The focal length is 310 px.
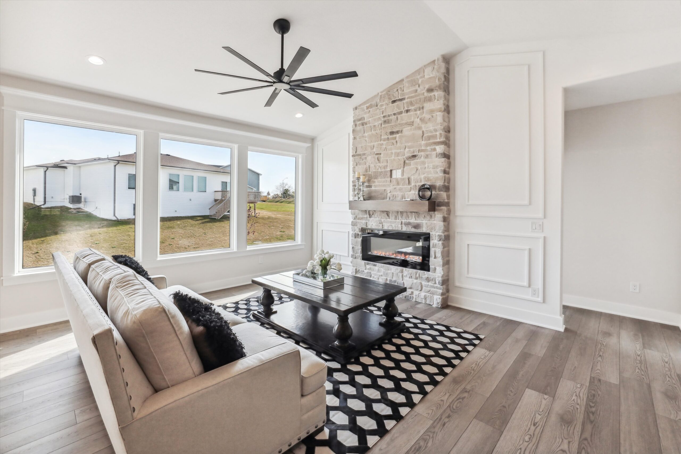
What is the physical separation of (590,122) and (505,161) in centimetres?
131

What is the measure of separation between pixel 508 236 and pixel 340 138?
3182 millimetres

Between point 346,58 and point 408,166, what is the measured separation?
1572mm

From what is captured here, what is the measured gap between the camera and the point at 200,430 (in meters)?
1.25

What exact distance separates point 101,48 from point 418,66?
349 cm

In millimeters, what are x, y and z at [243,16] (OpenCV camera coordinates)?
(-862, -1880, 2754)

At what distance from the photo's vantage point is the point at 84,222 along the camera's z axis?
12.1 feet

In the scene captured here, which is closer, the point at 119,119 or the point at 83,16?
the point at 83,16

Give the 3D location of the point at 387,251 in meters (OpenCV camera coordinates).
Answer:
(0.69, 0.36, 4.56)

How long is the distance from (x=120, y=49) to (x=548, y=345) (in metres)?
4.89

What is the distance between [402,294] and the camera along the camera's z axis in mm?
4465

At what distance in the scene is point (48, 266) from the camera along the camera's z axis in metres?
3.52

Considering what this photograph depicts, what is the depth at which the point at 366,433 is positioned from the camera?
1784 mm

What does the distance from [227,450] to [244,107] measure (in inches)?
165

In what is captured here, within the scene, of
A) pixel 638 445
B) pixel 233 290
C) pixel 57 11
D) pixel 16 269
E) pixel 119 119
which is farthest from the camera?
pixel 233 290

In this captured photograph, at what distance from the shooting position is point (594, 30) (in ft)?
9.64

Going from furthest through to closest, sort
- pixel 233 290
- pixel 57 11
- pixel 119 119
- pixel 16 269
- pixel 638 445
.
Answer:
1. pixel 233 290
2. pixel 119 119
3. pixel 16 269
4. pixel 57 11
5. pixel 638 445

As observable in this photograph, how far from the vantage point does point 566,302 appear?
13.3 ft

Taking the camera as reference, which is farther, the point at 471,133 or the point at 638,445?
the point at 471,133

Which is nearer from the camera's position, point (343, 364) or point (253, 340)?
point (253, 340)

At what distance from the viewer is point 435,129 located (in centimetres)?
397

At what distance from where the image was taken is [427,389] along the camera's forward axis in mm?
2203

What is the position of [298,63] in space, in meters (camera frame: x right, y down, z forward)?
(-0.32, -1.24, 2.34)
